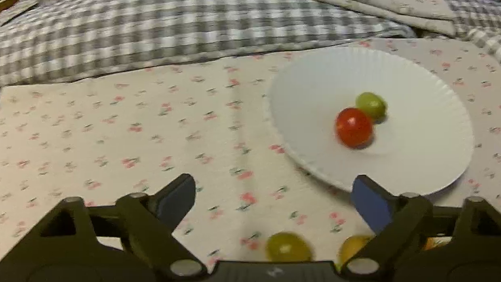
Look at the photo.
Q1. I need the width of the red tomato @ x=353, y=123. I need it in mm. A rough figure will do.
A1. 36 millimeters

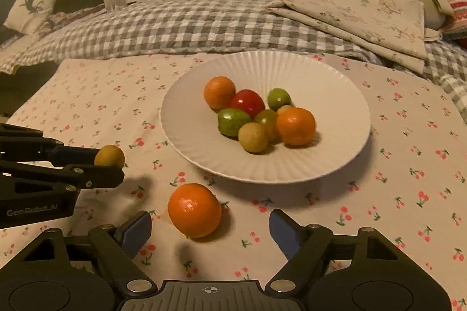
Q2. I need the width of the orange @ x=194, y=209. I need it in mm. A rough figure will do.
A2. 36 millimeters

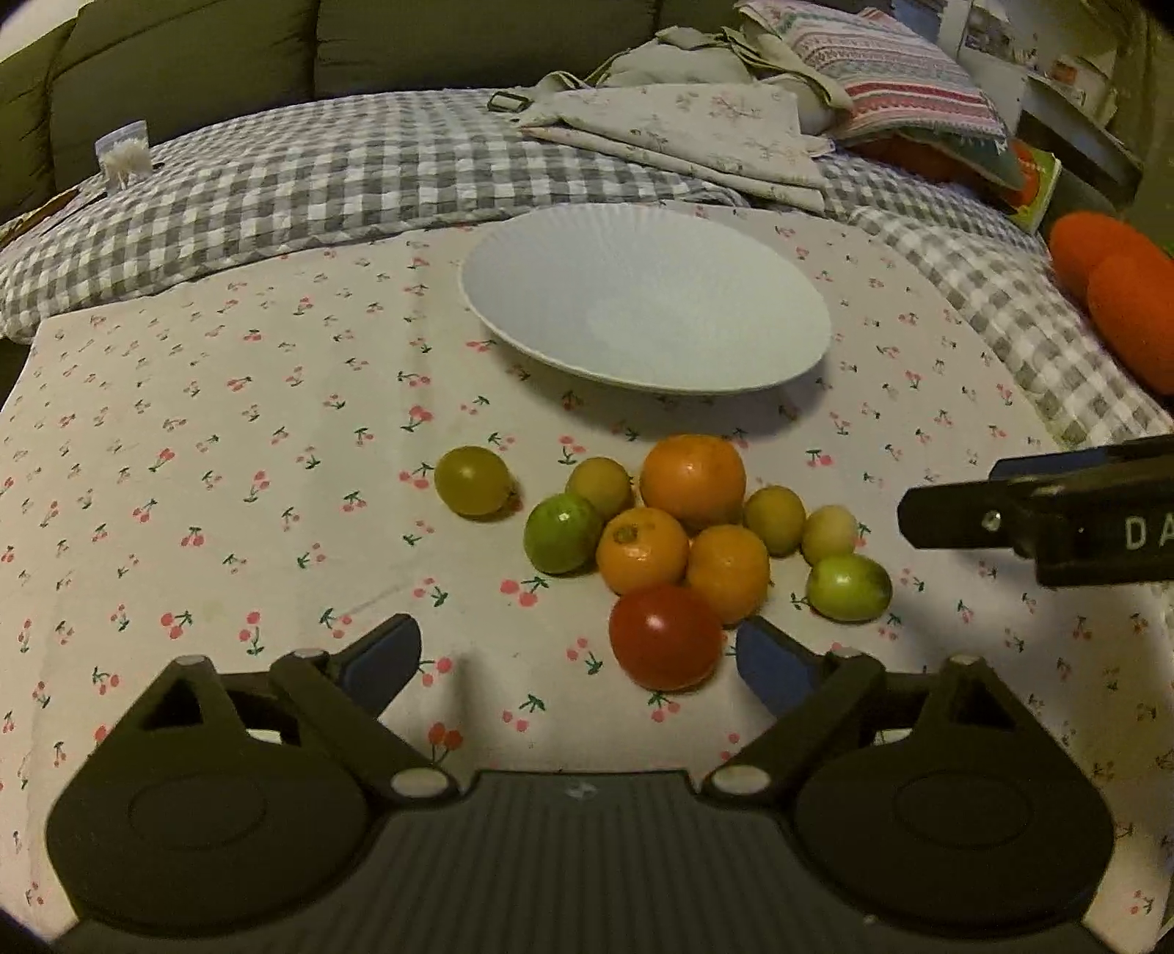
Q3. I need the width of the biggest orange fruit @ x=695, y=475. I need it in mm. A rough figure will do.
A3. 43 millimeters

